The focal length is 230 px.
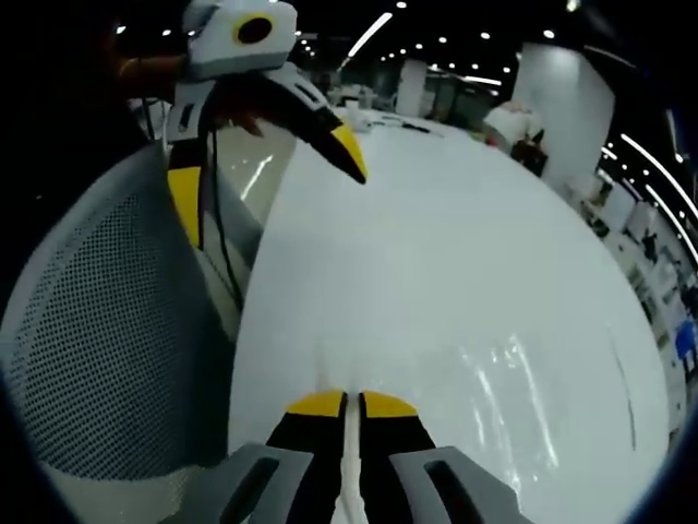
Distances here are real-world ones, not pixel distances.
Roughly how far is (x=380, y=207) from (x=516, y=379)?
29.3cm

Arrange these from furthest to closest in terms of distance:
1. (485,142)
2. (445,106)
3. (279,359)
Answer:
(445,106) > (485,142) > (279,359)

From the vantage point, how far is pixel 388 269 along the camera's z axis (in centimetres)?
25.2

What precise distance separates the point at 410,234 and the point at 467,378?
0.197 metres

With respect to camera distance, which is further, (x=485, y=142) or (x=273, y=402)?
(x=485, y=142)

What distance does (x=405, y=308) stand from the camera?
0.219m

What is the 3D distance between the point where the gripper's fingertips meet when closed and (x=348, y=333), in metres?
0.069

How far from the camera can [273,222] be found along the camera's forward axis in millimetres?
286

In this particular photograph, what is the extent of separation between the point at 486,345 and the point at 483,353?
1.1 cm

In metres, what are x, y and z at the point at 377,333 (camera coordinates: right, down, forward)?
(0.024, 0.047, 0.198)

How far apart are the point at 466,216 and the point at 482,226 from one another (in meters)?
0.034

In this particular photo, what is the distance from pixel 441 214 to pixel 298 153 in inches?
14.16

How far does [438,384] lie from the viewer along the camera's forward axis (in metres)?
0.170

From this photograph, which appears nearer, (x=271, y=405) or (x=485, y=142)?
(x=271, y=405)

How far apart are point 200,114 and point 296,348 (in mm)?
192

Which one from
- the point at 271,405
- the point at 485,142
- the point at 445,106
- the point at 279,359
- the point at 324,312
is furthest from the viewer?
the point at 445,106

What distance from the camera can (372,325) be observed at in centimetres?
20.2

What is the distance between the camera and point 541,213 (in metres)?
0.481

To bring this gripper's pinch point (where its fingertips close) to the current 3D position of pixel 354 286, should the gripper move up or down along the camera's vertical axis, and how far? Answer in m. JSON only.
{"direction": "up", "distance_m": 0.049}

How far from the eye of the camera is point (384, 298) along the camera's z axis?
224 millimetres

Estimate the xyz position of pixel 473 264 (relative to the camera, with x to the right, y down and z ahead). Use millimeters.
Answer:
(164, -20, 276)

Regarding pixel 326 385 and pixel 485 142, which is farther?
pixel 485 142

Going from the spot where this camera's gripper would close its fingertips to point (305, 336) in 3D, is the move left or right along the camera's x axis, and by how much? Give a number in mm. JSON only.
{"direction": "left", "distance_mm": 49}

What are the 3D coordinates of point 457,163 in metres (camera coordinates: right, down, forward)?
(0.335, -0.365, 0.600)

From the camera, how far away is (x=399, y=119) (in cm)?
101.9

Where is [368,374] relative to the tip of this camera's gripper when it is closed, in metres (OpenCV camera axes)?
(0.003, 0.020, 0.044)

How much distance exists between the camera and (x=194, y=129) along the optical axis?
0.097 m
